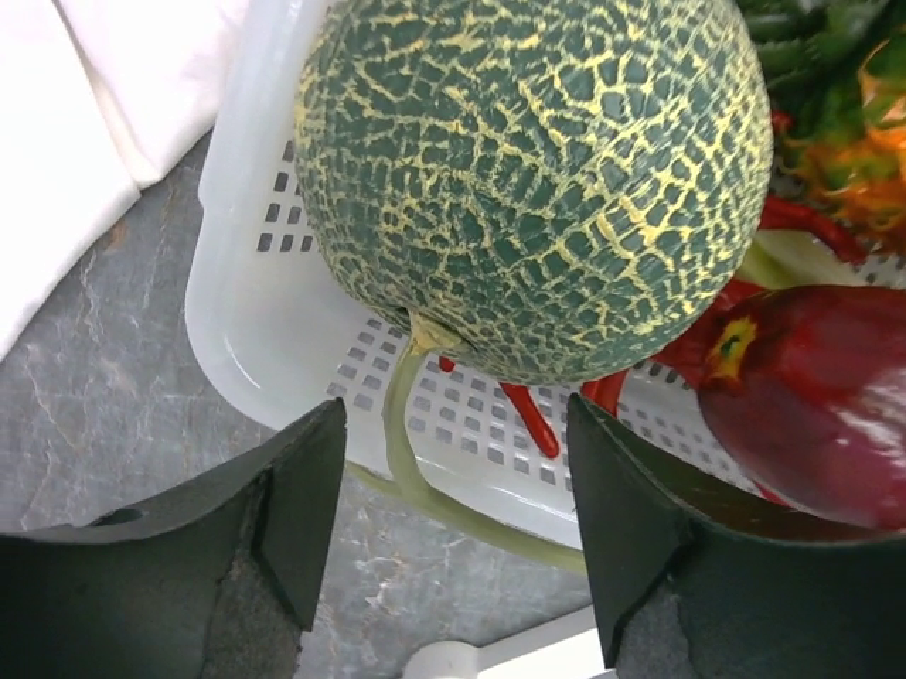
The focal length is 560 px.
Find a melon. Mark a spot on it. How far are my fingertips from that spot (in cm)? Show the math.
Where the fingertips would meet: pixel (454, 411), depth ≈ 14.9 cm
Melon: pixel (538, 184), depth ≈ 9.8 cm
Forward = object depth − fingertip depth = 9.8 − 14.9 = -5.1 cm
Right of the fingertips ≈ 1.5 cm
Down from the fingertips ≈ -4.6 cm
Straight-line distance = √(forward² + right² + down²) = √((-5.1)² + 1.5² + (-4.6)²) = 7.0 cm
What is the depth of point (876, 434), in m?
0.14
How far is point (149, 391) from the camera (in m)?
0.29
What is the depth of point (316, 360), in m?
0.20
